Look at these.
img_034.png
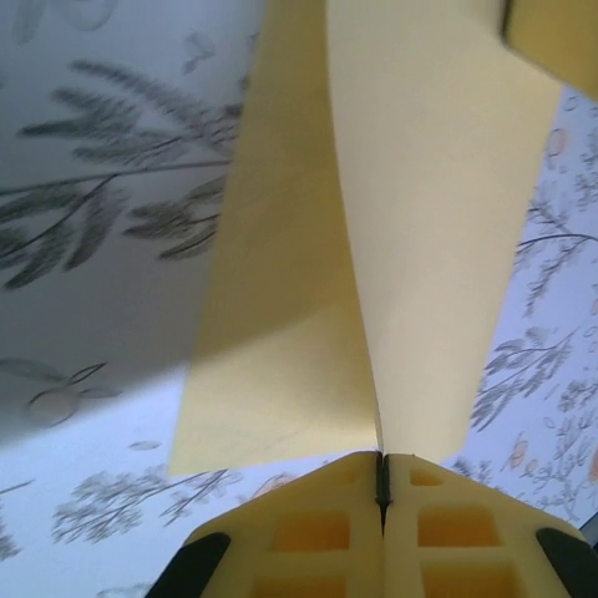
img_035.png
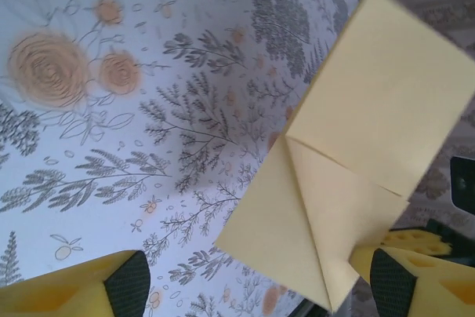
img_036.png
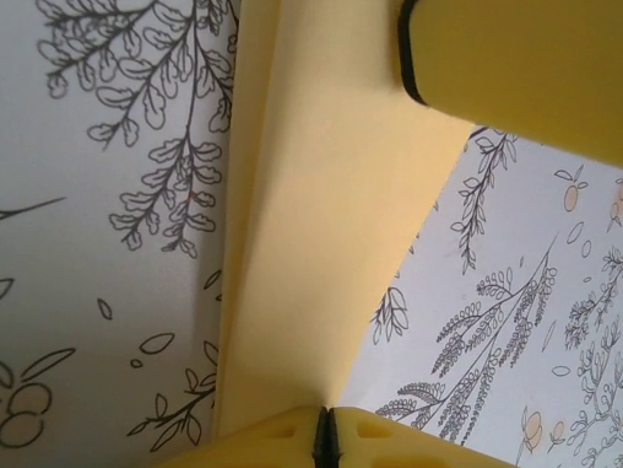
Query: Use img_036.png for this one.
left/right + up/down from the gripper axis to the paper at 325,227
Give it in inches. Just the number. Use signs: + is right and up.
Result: (+0.0, +1.5)
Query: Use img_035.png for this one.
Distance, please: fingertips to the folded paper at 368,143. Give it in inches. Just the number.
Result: 5.2
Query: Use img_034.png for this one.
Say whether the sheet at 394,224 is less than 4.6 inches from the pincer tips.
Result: Yes
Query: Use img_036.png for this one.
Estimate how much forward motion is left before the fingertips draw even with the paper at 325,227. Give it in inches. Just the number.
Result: 0.3
